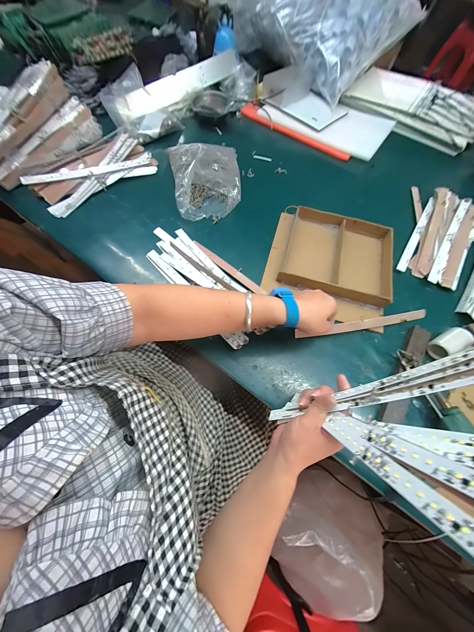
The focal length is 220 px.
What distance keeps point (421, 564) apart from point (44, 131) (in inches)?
49.64

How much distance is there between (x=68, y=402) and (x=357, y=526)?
732mm

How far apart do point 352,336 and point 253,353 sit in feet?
0.651

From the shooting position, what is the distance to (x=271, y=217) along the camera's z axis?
0.543 m

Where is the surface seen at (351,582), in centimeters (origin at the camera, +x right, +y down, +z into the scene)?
(24.2, 56.4, 46.0)

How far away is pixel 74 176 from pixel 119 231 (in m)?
0.204

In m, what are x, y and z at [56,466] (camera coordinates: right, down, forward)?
(-0.112, 0.093, 0.135)

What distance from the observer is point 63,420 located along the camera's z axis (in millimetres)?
163

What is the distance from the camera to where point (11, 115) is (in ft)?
1.624

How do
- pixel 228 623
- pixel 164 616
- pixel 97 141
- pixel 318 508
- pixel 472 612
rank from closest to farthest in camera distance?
pixel 164 616, pixel 228 623, pixel 472 612, pixel 318 508, pixel 97 141

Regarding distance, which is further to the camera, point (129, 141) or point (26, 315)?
point (129, 141)

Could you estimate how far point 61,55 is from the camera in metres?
0.786

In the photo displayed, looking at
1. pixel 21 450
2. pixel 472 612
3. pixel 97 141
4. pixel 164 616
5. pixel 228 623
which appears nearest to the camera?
pixel 21 450

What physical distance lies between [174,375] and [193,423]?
9.6cm

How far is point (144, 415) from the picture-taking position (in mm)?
223

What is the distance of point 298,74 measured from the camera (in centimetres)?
76.3

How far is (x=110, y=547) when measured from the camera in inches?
5.82

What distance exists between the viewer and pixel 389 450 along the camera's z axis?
205 mm

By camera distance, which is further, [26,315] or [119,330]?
[119,330]

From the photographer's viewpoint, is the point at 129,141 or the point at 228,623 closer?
the point at 228,623

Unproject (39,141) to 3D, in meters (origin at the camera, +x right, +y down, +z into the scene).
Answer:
(-0.493, -0.438, 0.544)

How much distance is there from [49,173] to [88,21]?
1.024 meters

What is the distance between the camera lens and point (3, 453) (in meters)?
0.126
